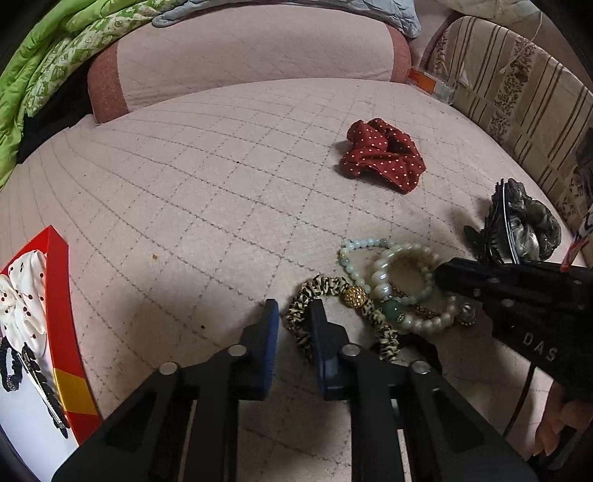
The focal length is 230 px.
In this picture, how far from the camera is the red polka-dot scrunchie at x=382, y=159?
0.175 m.

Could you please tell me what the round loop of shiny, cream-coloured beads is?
It looks like a pearl-style beaded bracelet.

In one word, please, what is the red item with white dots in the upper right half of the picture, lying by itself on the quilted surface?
Scrunchie

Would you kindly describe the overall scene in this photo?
A gripper with dark jaws is reaching over a pale quilted surface where several hair ties and beaded accessories are lying. A red-edged box with more items in it sits at the left, and cushions and folded fabric line the back. Part of another dark device and a person's fingers can be seen at the right.

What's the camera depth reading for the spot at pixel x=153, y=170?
0.180 m.

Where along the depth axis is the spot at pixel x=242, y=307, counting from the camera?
0.123 m.

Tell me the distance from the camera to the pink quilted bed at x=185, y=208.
0.157 m.

